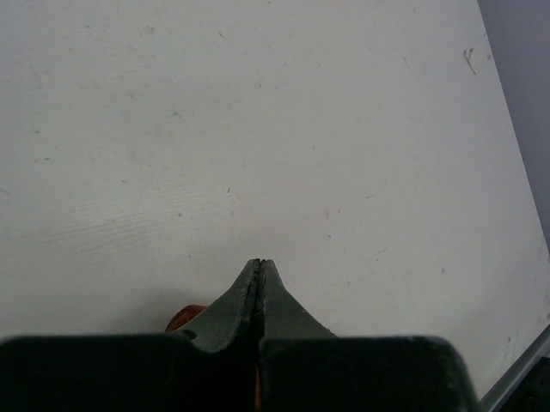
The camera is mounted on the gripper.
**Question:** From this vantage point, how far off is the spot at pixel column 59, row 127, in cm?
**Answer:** 21.1 cm

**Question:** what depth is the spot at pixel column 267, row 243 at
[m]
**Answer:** 0.279 m

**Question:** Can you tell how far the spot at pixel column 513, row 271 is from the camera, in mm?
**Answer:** 492 mm

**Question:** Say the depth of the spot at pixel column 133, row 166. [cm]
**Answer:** 23.2 cm

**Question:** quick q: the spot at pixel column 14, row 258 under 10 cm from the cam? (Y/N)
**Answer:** N

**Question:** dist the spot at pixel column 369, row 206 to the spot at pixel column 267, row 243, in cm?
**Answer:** 12.9 cm

